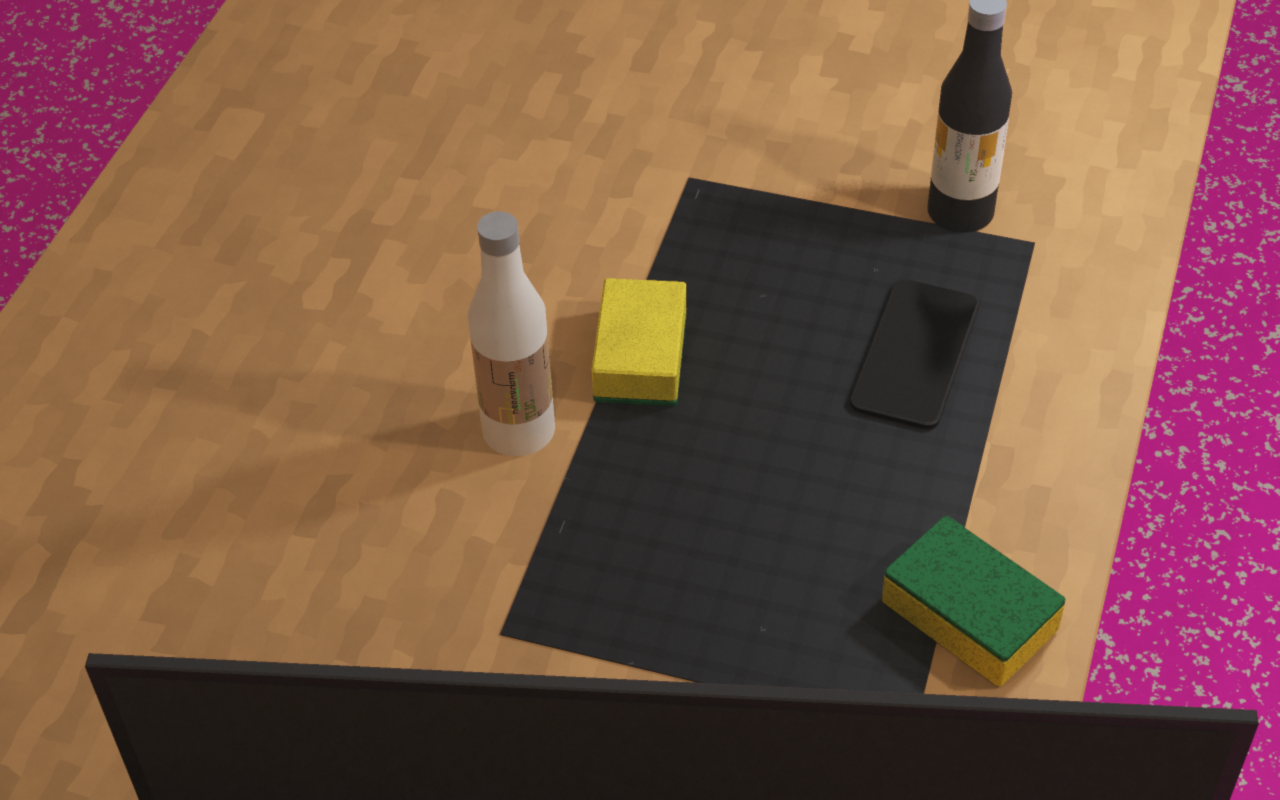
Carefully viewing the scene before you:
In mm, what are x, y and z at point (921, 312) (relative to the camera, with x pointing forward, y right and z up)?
(1749, 239, 74)

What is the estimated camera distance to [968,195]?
1789 mm

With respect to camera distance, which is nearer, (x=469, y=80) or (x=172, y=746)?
(x=172, y=746)

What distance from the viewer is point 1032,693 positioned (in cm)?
151.0

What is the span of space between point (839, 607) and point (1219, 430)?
1.217 meters

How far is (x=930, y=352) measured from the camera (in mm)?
1719

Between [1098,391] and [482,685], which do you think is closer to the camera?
[482,685]

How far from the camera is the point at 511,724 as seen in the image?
1031 mm

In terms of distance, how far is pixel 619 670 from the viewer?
153.1cm

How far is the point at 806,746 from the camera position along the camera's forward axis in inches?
40.40

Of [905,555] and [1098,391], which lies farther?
[1098,391]

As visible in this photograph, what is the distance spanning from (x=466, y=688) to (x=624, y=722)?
0.264ft

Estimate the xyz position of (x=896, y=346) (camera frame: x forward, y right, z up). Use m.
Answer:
(1.724, 0.215, 0.045)

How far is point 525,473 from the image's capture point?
1.656 meters

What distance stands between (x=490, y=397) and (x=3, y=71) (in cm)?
181.3

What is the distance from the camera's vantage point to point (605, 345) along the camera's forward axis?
1.690m

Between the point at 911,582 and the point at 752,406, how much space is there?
239mm
